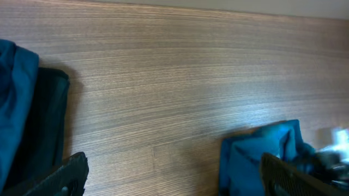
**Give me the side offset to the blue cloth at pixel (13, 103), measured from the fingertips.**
Probably 17.8 centimetres left.

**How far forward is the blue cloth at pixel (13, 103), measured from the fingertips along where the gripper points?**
Roughly 10.0 centimetres.

